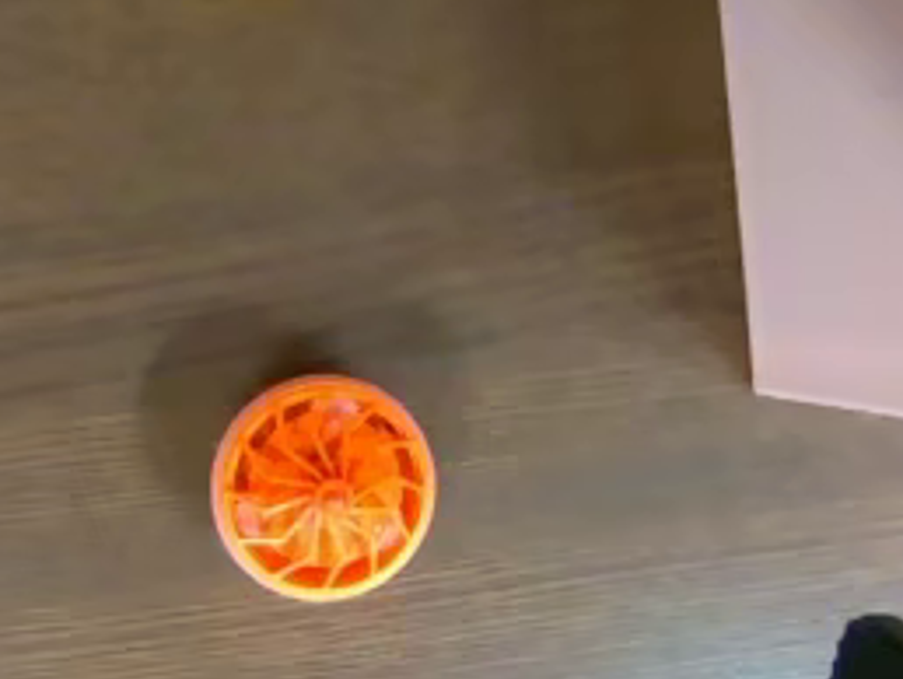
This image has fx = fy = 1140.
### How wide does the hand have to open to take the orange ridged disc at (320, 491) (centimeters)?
5.1 cm

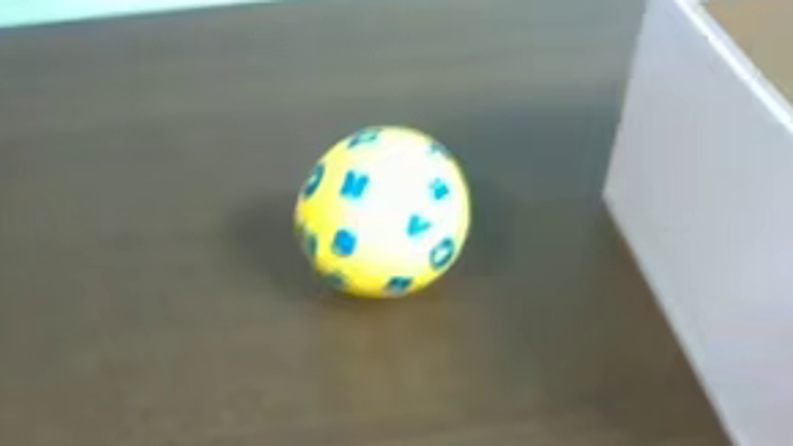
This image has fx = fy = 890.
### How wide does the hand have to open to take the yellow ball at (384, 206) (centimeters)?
6.5 cm

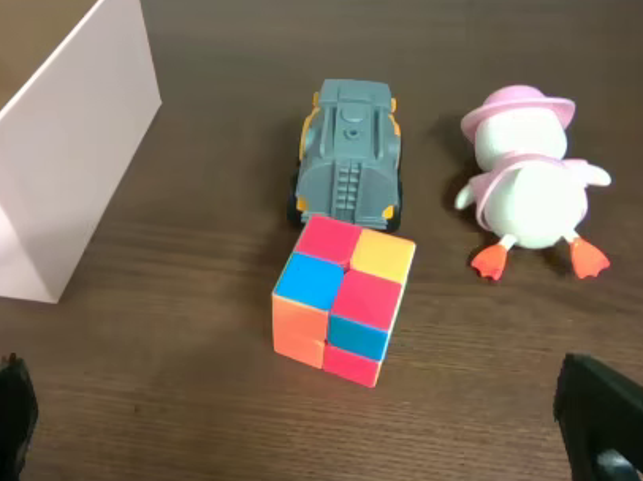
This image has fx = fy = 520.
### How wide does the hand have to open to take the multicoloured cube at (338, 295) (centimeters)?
5.0 cm

